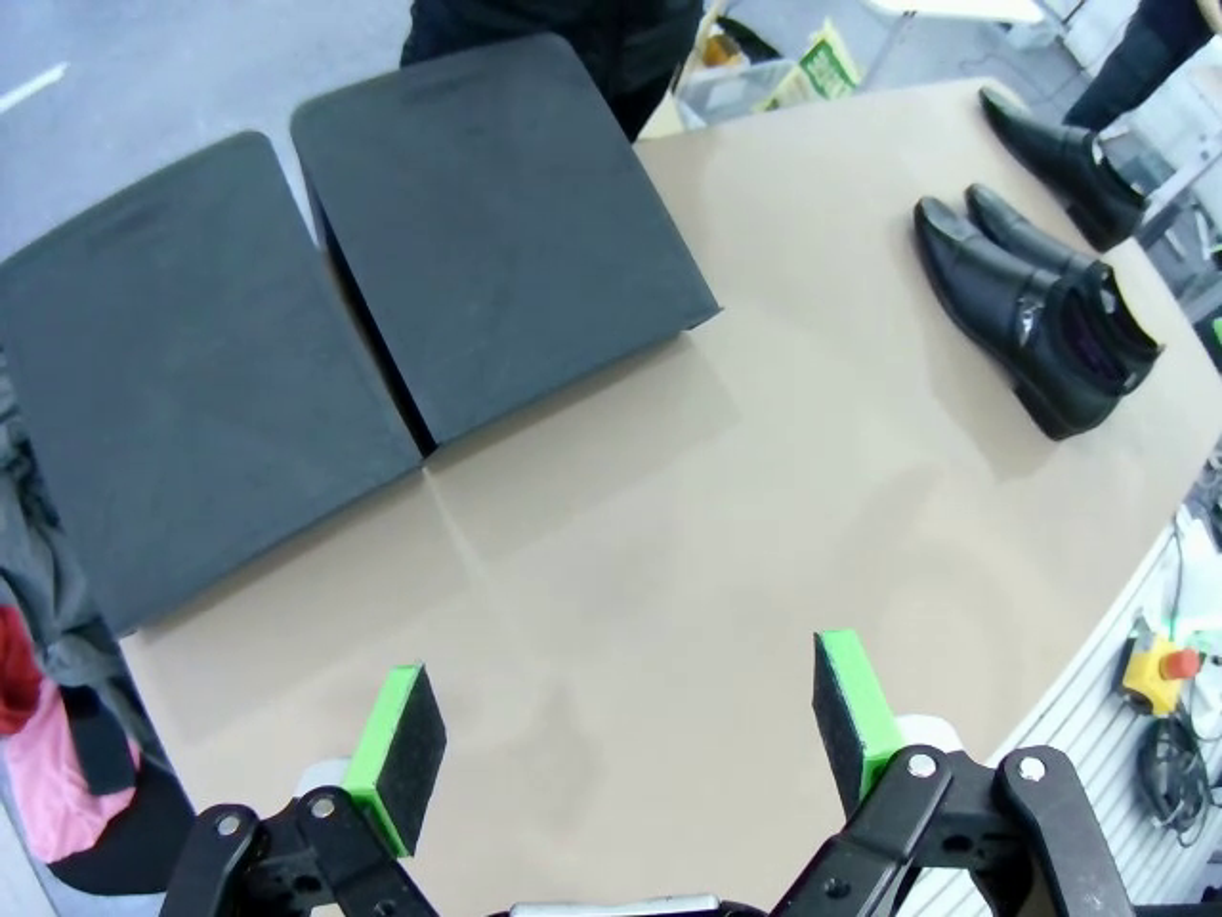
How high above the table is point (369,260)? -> 9.3 centimetres.
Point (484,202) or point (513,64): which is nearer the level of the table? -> Point (484,202).
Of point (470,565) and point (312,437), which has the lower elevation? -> Point (470,565).
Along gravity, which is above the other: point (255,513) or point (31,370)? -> Point (31,370).
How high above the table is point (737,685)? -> 0.0 centimetres.
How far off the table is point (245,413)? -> 8.0 centimetres.
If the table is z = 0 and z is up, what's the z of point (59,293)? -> 11.6 centimetres.
